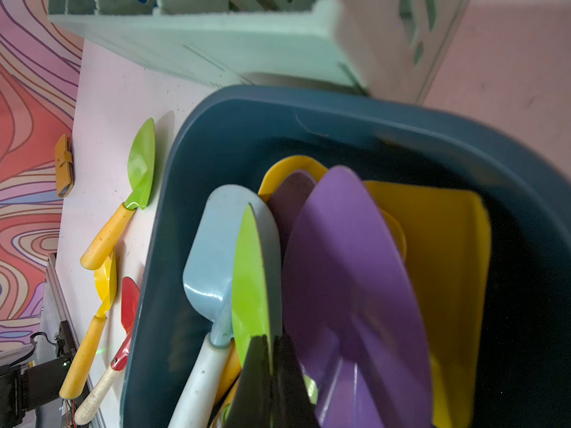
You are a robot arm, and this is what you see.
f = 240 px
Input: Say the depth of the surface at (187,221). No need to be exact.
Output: About 6 inches.
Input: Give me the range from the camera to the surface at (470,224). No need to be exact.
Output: About 3 inches.
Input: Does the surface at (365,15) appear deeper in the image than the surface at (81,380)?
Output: No.
